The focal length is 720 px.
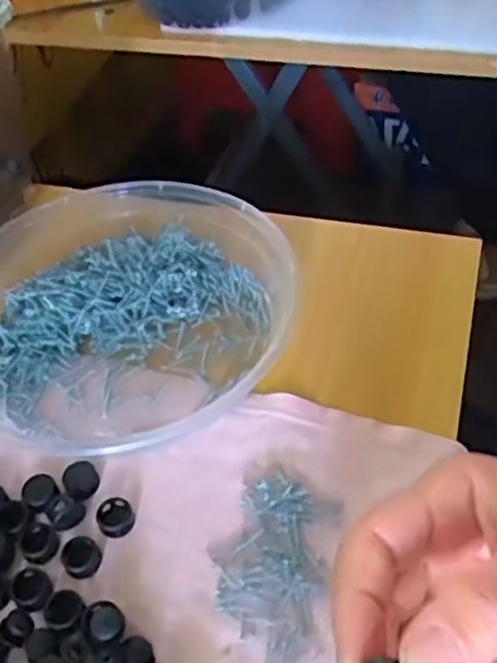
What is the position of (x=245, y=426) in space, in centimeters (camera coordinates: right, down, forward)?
(-0.2, 4.9, 37.8)

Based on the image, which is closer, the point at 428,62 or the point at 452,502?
the point at 452,502

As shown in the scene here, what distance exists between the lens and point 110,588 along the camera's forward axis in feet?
1.09

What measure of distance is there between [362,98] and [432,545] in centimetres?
108.9

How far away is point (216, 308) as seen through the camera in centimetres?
43.3

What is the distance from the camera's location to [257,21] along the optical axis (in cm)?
76.1

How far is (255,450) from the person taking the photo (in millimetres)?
372

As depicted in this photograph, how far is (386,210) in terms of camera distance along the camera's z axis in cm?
123.3

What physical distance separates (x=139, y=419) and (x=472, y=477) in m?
0.20

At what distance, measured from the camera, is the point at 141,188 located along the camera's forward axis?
0.47 meters

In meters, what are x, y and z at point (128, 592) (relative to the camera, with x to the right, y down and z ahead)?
(-0.055, 0.118, 0.331)

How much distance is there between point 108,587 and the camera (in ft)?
1.09

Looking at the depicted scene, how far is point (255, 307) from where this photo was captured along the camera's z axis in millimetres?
436

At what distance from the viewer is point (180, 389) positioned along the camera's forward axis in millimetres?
402

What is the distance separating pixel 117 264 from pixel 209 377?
9.0 cm

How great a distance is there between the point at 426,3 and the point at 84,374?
23.45 inches

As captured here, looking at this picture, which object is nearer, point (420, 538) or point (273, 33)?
point (420, 538)

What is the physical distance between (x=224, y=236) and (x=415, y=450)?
18.3 cm

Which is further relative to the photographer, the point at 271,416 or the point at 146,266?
the point at 146,266

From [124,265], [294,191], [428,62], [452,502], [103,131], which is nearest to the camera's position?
[452,502]

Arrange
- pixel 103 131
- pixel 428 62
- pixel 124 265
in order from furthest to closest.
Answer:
pixel 103 131, pixel 428 62, pixel 124 265

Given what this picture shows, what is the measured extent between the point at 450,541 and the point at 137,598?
0.521ft

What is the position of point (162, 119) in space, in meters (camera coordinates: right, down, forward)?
(-0.151, -0.373, 1.259)
